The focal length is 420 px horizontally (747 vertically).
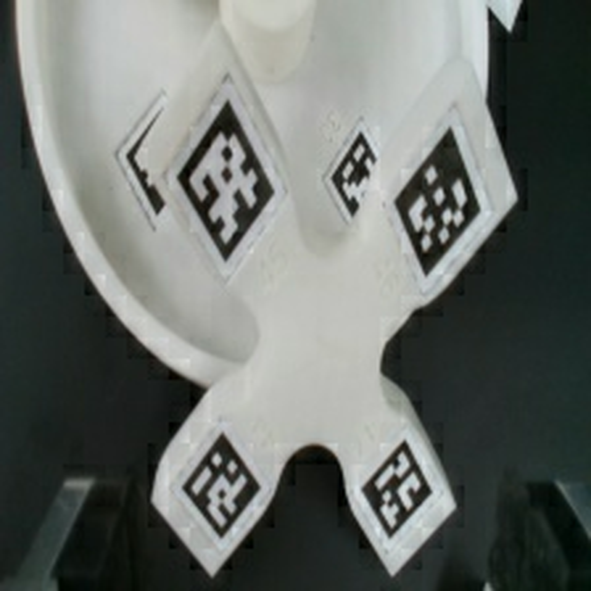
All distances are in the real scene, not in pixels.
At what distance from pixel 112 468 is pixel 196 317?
4.6 centimetres

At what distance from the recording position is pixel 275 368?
0.137 metres

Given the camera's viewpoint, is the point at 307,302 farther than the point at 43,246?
No

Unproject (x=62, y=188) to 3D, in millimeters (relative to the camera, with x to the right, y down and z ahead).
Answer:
(-89, -22, 157)

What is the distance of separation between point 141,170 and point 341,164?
8.6 cm

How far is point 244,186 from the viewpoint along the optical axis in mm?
120

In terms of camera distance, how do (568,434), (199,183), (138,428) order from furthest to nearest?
(568,434), (138,428), (199,183)

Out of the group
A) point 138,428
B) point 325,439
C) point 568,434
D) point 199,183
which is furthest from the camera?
point 568,434

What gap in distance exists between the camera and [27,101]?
15.6 centimetres

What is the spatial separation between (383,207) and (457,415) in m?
0.089

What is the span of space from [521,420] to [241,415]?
0.428 feet

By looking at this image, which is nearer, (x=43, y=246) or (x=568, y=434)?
(x=43, y=246)

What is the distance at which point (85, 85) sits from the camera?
17.3 centimetres

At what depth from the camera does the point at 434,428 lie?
18.5 cm

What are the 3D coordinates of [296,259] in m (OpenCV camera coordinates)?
(-0.001, -0.005, 0.127)

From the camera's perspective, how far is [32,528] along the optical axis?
0.522 ft

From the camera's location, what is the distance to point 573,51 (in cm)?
21.9

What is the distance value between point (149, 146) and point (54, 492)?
0.097 meters

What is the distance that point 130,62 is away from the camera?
7.21 inches

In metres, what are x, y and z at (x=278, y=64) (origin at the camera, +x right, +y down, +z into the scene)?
(-0.009, -0.055, 0.179)

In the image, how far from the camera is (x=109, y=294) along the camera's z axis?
15.5cm

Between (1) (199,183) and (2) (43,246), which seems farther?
(2) (43,246)

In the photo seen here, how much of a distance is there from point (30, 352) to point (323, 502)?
12.3 cm
